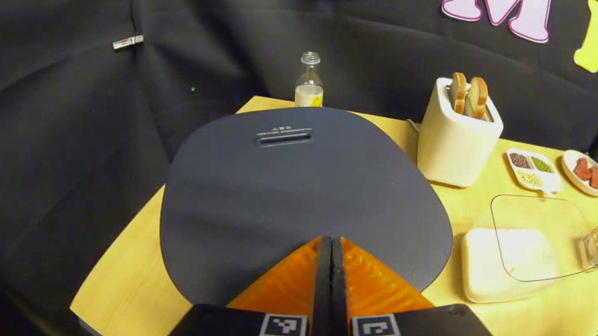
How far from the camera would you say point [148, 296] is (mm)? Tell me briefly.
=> Relative to the camera, point [148, 296] sits at a depth of 271 mm.
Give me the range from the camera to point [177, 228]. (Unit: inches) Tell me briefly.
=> The camera sees point [177, 228] at a depth of 6.7 in.
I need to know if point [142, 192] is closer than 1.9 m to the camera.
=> yep
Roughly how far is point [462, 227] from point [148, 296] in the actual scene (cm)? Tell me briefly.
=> The distance separating point [462, 227] and point [148, 296] is roughly 49.7 cm.
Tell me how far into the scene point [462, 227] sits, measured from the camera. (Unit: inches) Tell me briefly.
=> From the lens, point [462, 227] is about 14.4 in away.
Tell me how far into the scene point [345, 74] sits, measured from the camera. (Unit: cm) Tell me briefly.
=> Point [345, 74] is at a depth of 60.7 cm.
